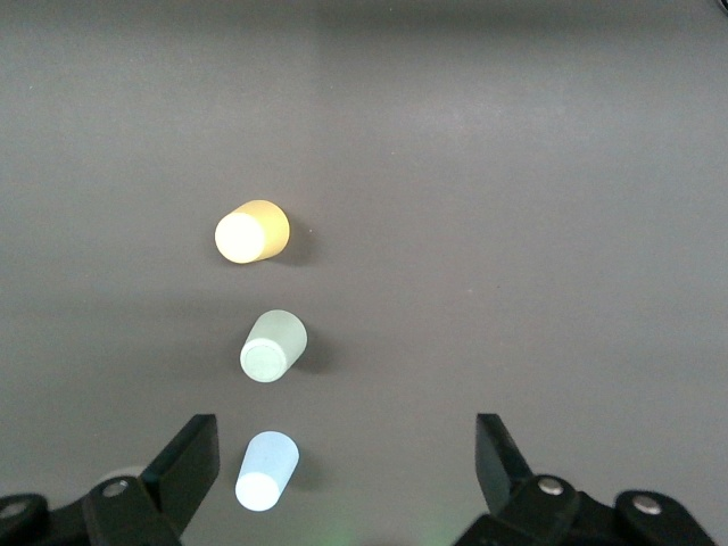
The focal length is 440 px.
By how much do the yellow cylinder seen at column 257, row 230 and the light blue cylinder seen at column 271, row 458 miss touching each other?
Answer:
~10.3 inches.
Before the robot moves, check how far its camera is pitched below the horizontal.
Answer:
~77°.
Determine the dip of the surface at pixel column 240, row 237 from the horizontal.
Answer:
~5°.
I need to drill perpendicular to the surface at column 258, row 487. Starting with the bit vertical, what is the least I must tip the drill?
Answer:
~7°.
